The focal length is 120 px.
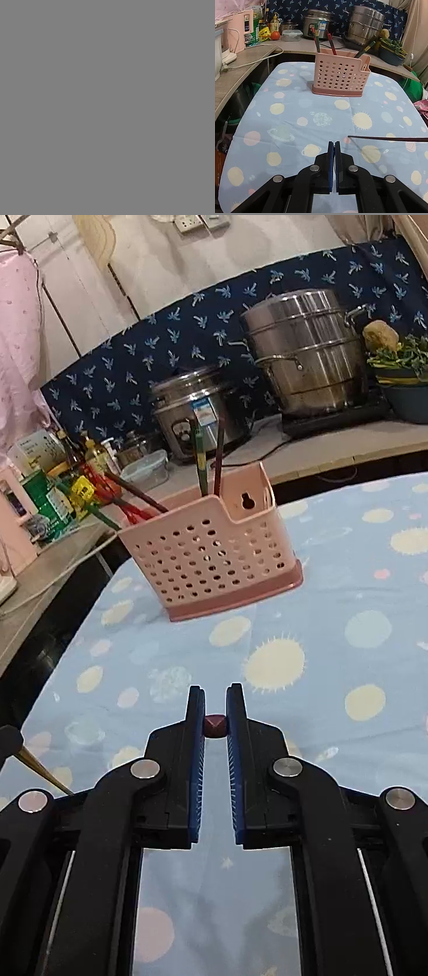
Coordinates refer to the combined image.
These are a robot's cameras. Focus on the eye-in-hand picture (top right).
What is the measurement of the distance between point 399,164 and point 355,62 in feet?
1.037

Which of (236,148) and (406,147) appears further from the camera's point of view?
(406,147)

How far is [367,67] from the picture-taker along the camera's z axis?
38.5cm

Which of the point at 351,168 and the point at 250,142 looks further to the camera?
the point at 250,142

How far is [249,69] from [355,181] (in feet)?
1.524

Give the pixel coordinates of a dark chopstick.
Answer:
(390, 138)

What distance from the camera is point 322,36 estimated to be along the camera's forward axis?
32.59 inches

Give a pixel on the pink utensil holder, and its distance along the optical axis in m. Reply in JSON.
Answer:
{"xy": [341, 77], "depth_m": 0.365}

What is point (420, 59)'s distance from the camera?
952 mm

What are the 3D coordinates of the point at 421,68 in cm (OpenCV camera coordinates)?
(117.8, -49.0, 99.3)

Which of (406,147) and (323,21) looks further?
(323,21)

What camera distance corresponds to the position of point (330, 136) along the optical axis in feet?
0.954

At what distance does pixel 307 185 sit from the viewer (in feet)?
0.193

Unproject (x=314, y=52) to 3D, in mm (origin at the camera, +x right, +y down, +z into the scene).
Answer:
(-46, -310, 630)

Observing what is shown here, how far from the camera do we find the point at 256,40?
0.648 metres

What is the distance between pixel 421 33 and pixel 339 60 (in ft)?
4.002

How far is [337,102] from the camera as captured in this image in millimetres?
386

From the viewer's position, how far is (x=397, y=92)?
0.502 m

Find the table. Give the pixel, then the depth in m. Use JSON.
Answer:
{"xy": [295, 127], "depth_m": 0.299}

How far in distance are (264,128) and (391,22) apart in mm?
1349
